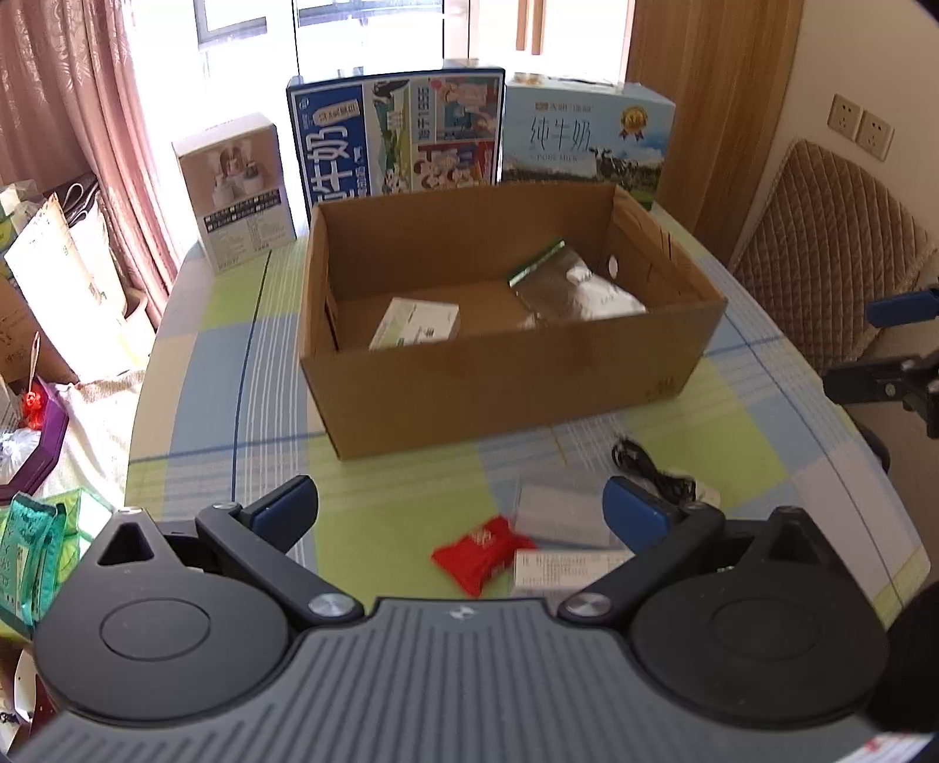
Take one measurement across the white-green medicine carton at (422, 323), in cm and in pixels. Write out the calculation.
True size ≈ 7.5 cm
Edges: (379, 323), (459, 323)
Size in the image = 459 − 379 = 80 px
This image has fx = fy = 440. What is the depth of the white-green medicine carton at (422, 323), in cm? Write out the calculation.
Depth = focal length × true size / size in the image = 440 × 7.5 / 80 = 41.2 cm
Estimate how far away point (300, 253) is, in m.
0.528
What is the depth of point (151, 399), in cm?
37.4
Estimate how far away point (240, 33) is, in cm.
89.2
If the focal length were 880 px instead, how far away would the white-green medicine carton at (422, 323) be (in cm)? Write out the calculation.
Depth = focal length × true size / size in the image = 880 × 7.5 / 80 = 82.5 cm
